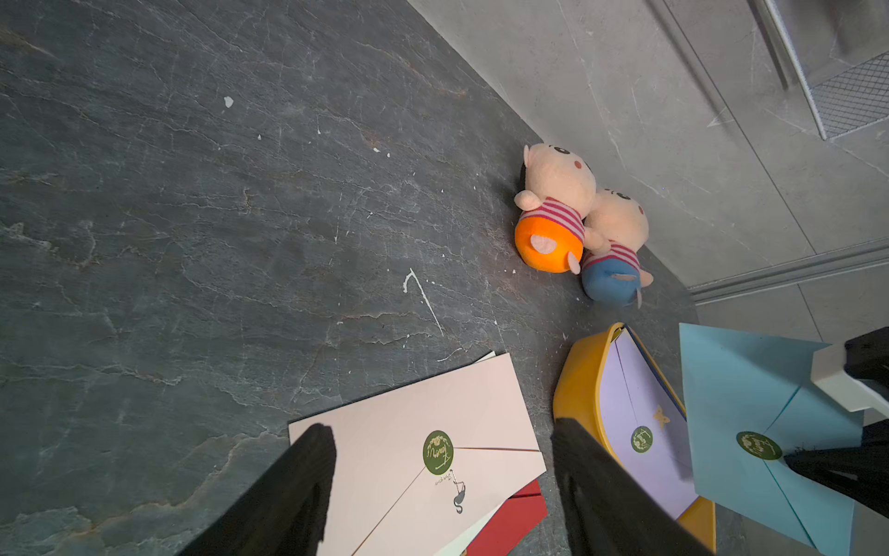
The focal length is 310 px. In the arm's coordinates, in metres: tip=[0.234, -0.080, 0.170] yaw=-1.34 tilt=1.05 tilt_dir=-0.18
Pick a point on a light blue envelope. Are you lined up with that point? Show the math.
Light blue envelope: pixel (730, 385)
Where the gripper would land if it went straight down: (306, 434)
Gap right in the picture ≈ 0.342 m
Gap up in the picture ≈ 0.038 m
Picture right, in the arm's axes = (cos(yaw), sin(yaw)) = (cos(-1.34), sin(-1.34)) = (0.229, -0.973)
Picture up, in the arm's axes = (-sin(yaw), cos(yaw)) = (0.973, 0.229)
Move = gap right * picture right + gap up * picture up = 0.342 * (0.229, -0.973) + 0.038 * (0.973, 0.229) = (0.115, -0.324) m
New position = tip + move = (0.234, -0.080) + (0.115, -0.324) = (0.349, -0.404) m
Distance to move = sqrt(0.115^2 + (-0.324)^2) = 0.344 m
Lined up (within 0.02 m)? 0.344 >= 0.02, so no
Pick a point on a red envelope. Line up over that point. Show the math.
Red envelope: pixel (517, 513)
Where the gripper would land if it went straight down: (306, 434)
Gap right in the picture ≈ 0.200 m
Gap up in the picture ≈ -0.063 m
Picture right, in the arm's axes = (cos(yaw), sin(yaw)) = (cos(-1.34), sin(-1.34)) = (0.229, -0.973)
Picture up, in the arm's axes = (-sin(yaw), cos(yaw)) = (0.973, 0.229)
Move = gap right * picture right + gap up * picture up = 0.200 * (0.229, -0.973) + (-0.063) * (0.973, 0.229) = (-0.015, -0.209) m
New position = tip + move = (0.234, -0.080) + (-0.015, -0.209) = (0.219, -0.289) m
Distance to move = sqrt((-0.015)^2 + (-0.209)^2) = 0.210 m
Lined up already (within 0.02 m)? 0.210 >= 0.02, so no
